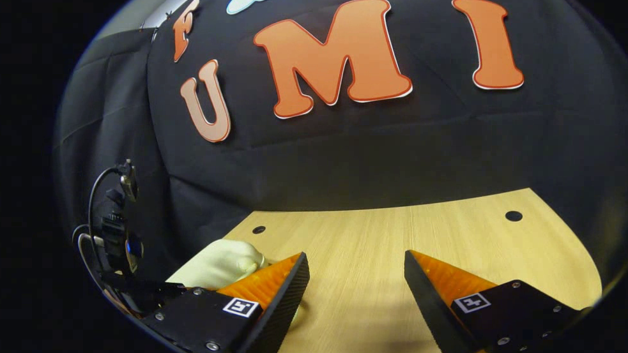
Which sits in front relative to the camera, the surface at 220,81 or the surface at 346,286?

surface at 346,286

Which sits in front relative to the camera, the surface at 497,248 or the table at 400,238?

surface at 497,248

Which sits in front relative to the camera, the surface at 461,206 or the surface at 481,240?

surface at 481,240

Which sits in front relative to the camera, the surface at 397,133 or the surface at 347,195?

surface at 397,133

